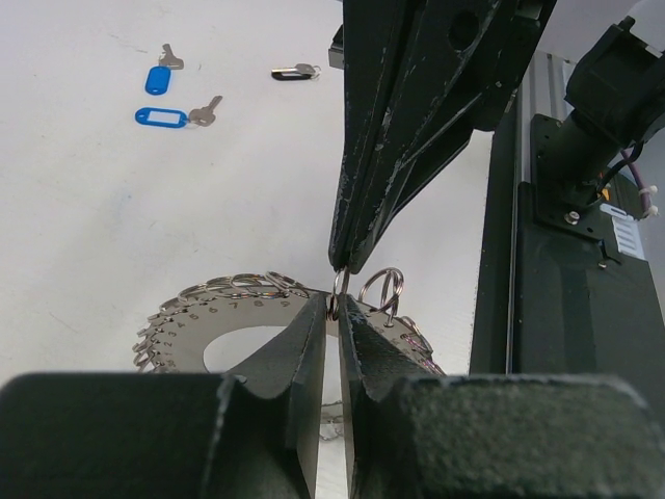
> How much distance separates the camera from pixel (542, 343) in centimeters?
32.0 cm
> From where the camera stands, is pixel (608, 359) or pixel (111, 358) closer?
Pixel (111, 358)
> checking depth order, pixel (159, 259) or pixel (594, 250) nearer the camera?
Pixel (159, 259)
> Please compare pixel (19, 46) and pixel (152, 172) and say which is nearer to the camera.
Pixel (152, 172)
